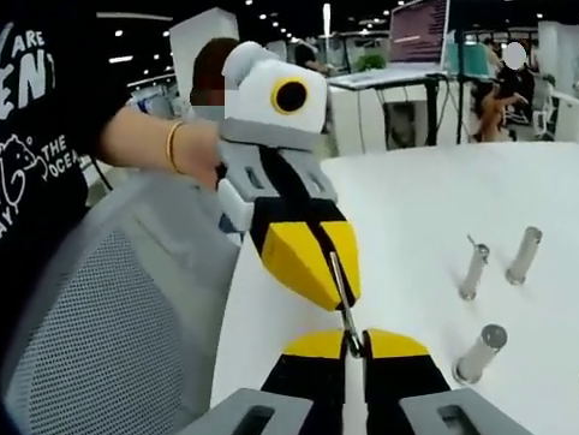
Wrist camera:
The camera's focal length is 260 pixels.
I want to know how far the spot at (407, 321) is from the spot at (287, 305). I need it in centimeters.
12 centimeters

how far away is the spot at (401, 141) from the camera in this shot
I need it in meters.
2.30 meters

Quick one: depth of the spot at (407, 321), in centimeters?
20 centimeters

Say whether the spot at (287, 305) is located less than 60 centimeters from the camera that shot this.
Yes

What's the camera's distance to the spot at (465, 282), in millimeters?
189 millimeters

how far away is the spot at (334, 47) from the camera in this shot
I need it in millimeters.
4186 millimeters

